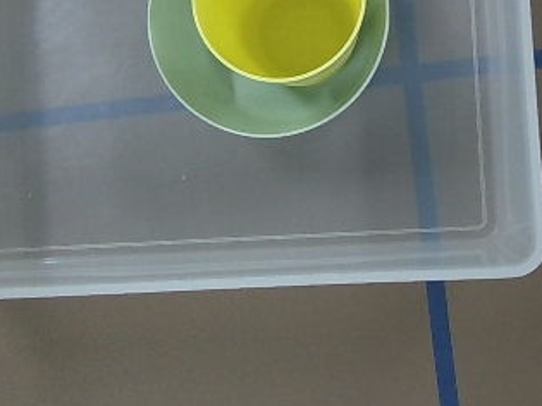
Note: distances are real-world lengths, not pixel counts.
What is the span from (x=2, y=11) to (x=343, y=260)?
0.795 feet

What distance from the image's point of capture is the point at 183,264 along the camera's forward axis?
0.41 meters

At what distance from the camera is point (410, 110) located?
0.42 metres

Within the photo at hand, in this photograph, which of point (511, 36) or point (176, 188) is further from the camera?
point (176, 188)

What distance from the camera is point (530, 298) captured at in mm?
409

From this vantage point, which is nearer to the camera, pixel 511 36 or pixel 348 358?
pixel 511 36

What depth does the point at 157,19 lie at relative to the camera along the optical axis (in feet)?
1.31

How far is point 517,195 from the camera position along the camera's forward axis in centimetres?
35.3

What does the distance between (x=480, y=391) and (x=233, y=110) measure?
0.19 meters

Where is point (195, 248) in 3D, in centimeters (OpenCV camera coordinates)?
(-4.0, 2.4, 44.2)

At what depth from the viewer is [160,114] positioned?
1.460ft

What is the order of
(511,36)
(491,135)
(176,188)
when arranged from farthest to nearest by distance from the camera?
1. (176,188)
2. (491,135)
3. (511,36)

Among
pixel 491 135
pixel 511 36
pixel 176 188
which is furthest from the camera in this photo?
pixel 176 188

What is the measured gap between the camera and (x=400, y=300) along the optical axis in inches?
16.61

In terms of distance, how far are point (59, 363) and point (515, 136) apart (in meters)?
0.27

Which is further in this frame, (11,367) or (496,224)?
(11,367)

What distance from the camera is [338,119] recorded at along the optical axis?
1.402 feet

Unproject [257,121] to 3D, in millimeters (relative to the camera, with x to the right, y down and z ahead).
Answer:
(-7, -42, 409)

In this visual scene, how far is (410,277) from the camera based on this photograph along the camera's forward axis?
31.7cm

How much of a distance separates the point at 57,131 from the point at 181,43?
0.315 feet

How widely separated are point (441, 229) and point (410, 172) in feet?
0.11

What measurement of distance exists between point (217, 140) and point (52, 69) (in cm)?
10.0

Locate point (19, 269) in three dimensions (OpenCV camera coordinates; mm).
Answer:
(-132, 34, 448)
